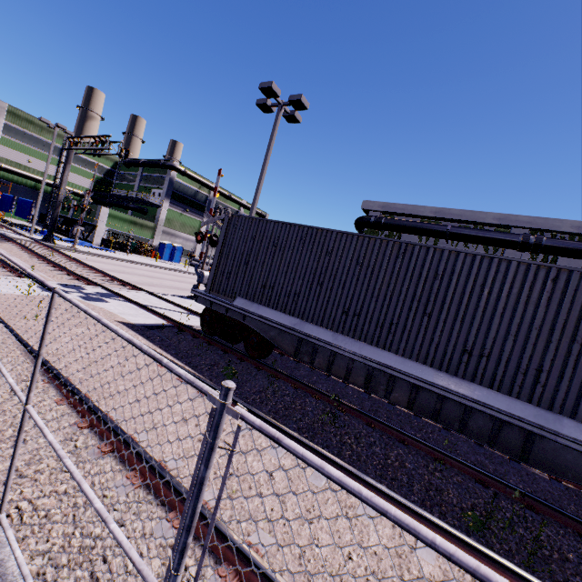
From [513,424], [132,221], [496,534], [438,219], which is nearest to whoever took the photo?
[496,534]

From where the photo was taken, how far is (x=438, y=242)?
22.2m

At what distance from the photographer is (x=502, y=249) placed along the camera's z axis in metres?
19.9

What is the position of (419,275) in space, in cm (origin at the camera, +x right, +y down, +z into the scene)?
(268, -33, 605)

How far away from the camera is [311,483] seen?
404cm

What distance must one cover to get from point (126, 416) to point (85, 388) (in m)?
1.00

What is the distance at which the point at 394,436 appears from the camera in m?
6.10

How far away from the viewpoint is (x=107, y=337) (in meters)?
7.06

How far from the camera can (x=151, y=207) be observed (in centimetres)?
4612

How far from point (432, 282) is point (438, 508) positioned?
3831 millimetres

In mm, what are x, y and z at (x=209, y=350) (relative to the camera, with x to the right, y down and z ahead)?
(-2401, 1757, 8586)

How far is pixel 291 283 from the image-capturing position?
25.1 ft

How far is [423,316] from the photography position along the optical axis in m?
5.93

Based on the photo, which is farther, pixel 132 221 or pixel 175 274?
pixel 132 221

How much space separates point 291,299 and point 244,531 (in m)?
5.17

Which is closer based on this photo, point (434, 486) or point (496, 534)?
point (496, 534)

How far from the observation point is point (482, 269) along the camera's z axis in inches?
217

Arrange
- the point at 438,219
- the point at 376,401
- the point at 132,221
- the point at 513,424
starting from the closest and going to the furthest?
1. the point at 513,424
2. the point at 376,401
3. the point at 438,219
4. the point at 132,221

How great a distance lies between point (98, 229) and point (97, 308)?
116 ft

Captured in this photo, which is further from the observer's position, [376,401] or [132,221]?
[132,221]

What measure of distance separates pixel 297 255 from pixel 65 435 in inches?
224

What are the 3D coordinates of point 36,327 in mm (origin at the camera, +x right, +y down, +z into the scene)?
(-5650, 819, 6469)

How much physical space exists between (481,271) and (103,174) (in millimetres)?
61821
